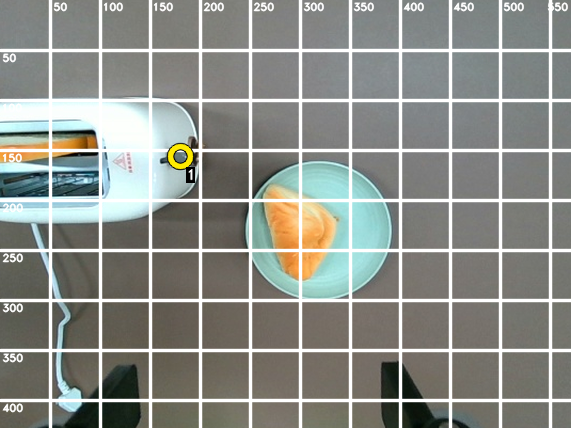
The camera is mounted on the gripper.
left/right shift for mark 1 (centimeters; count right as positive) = -10.6
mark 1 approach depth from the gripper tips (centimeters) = 29.1
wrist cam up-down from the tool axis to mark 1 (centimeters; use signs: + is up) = +8.2
